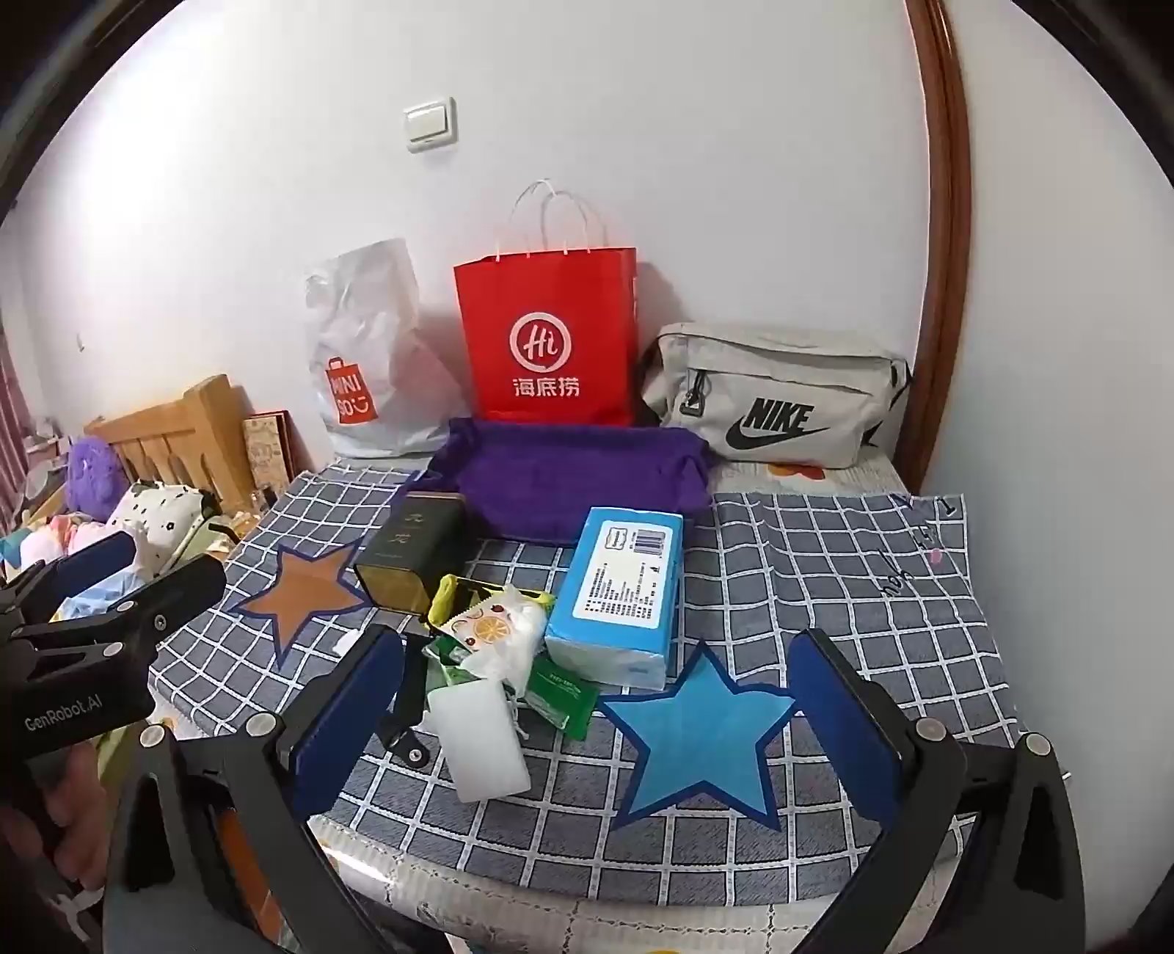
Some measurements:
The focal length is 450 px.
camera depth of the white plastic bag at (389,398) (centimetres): 57
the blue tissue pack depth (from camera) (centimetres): 32
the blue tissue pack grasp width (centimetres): 9
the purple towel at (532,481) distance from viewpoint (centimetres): 57
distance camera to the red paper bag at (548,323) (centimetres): 56
